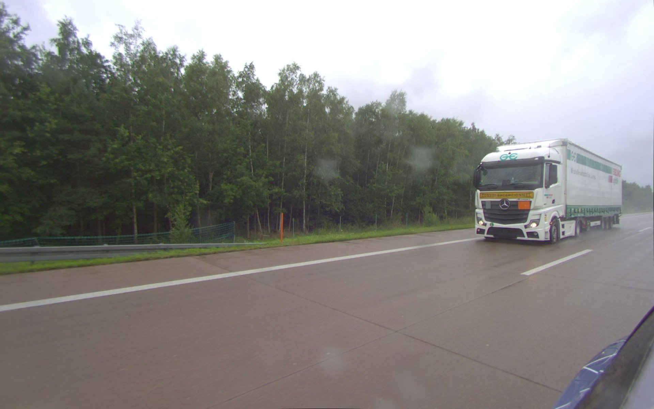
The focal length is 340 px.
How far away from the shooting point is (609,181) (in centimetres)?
1898

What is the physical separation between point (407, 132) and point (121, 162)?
95.1 feet

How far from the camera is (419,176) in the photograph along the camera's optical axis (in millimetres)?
40399

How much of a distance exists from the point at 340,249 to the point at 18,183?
1782 cm

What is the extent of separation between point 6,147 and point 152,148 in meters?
8.81

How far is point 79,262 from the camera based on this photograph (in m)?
7.68

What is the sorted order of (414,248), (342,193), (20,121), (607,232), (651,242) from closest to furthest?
1. (414,248)
2. (651,242)
3. (607,232)
4. (20,121)
5. (342,193)

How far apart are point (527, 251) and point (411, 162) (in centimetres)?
3014

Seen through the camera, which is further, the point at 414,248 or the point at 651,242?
the point at 651,242

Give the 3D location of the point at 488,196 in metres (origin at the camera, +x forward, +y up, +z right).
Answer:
(13.20, 0.15, 6.50)

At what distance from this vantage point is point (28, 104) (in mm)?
18541

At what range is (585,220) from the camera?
51.9ft

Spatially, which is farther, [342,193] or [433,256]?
[342,193]

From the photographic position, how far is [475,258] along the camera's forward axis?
894 centimetres

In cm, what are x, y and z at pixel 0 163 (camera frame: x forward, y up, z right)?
(1638, 175, -1559)

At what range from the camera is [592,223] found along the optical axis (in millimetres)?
16052

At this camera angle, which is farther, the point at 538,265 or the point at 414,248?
the point at 414,248

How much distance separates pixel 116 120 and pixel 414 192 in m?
35.4

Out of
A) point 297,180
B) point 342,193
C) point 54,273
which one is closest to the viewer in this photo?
point 54,273

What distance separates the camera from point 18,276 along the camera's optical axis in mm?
6590

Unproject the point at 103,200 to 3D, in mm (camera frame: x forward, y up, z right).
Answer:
(19441, 27, -12612)

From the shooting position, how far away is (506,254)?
9634 mm

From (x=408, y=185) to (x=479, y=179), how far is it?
2768 centimetres
